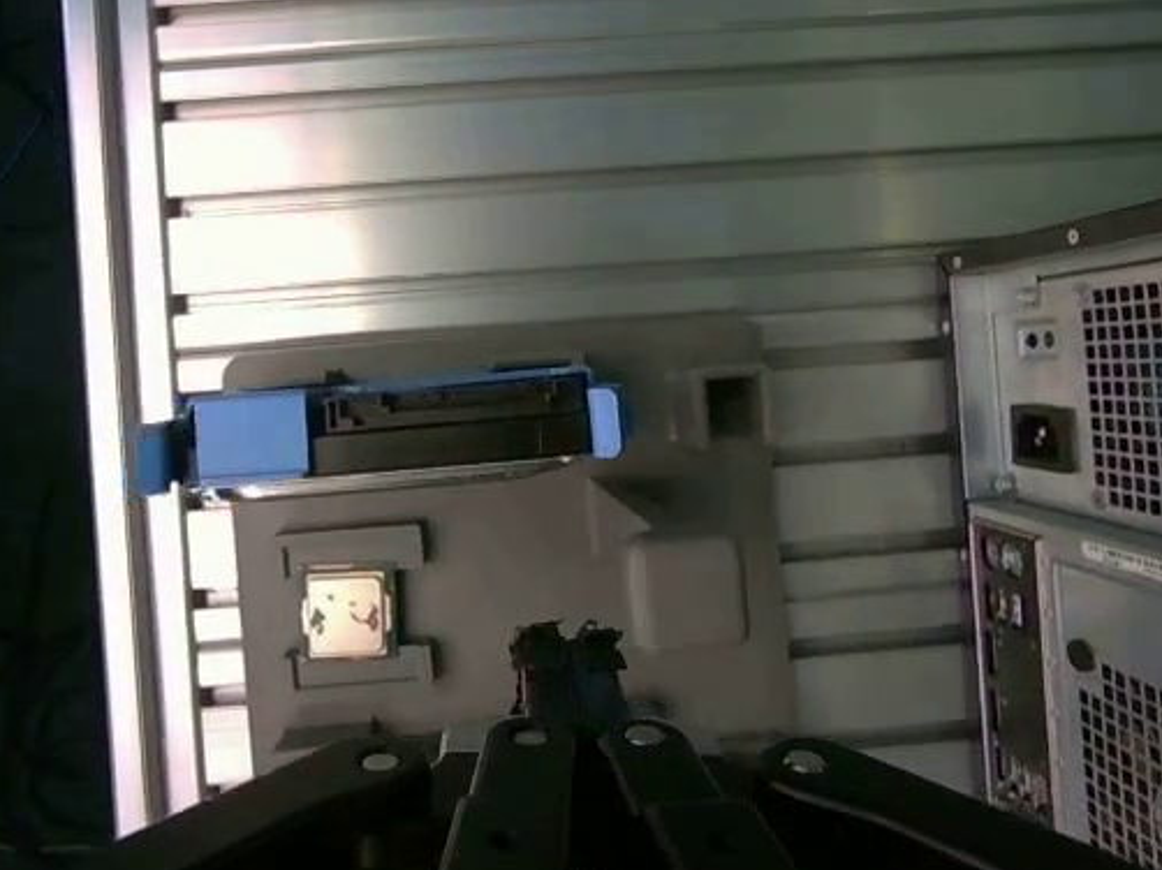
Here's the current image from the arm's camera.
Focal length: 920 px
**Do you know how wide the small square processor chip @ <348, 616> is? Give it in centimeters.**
About 3.4 centimeters

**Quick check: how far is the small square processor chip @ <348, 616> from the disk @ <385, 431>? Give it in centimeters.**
About 15.9 centimeters

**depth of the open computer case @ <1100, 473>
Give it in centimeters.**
About 31.1 centimeters

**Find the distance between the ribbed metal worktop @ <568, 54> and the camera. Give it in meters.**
About 0.379 meters

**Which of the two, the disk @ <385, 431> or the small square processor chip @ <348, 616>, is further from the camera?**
The small square processor chip

